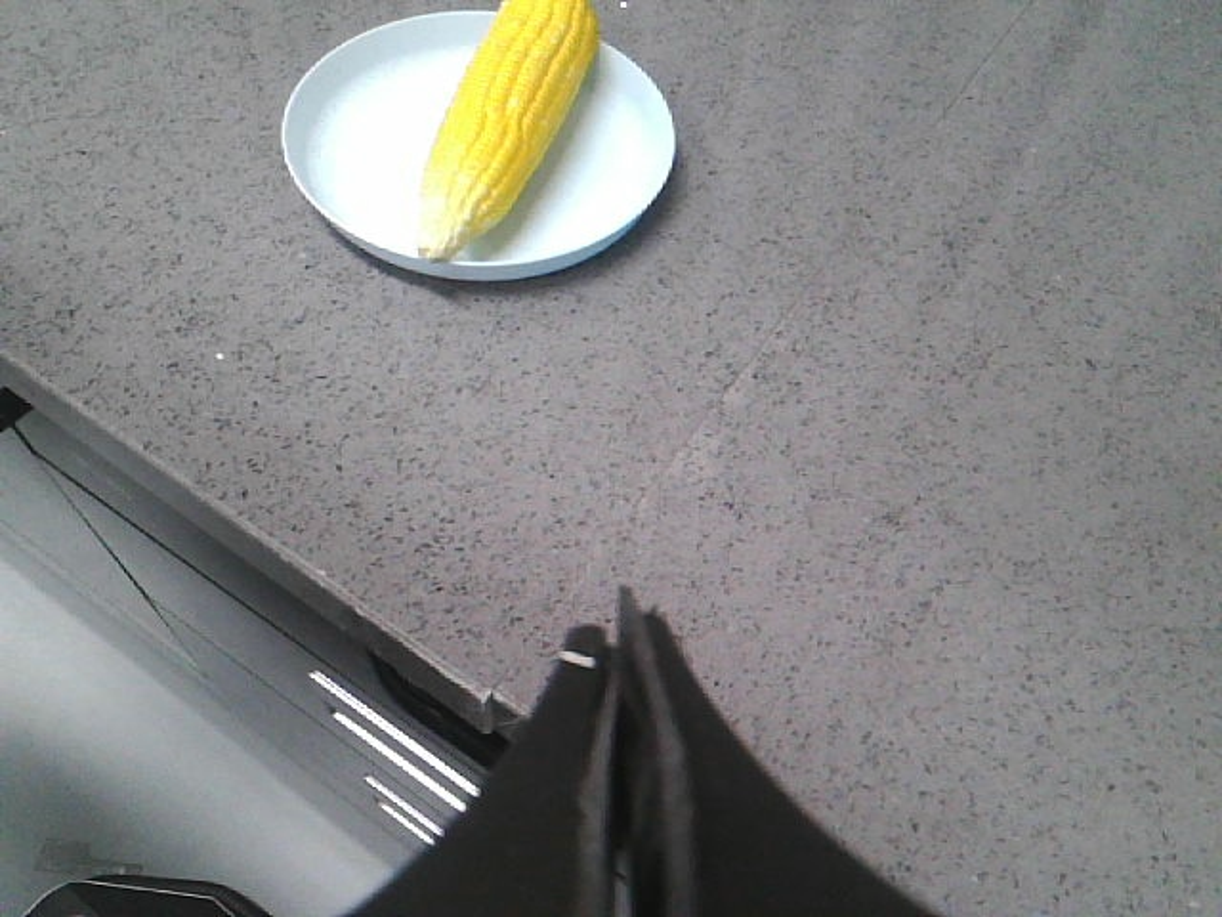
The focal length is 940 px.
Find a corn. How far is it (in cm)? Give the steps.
Pixel: (527, 67)
Edges: (452, 101), (546, 148)
Size in pixels = sqrt((546 - 452)**2 + (148 - 101)**2) = 105 px
Real size ~ 4.6 cm
Depth = focal length * real size / size in pixels = 940 * 4.6 / 105 = 41.2 cm
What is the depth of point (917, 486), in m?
0.377
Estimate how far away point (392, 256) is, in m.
0.411
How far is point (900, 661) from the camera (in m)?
0.334
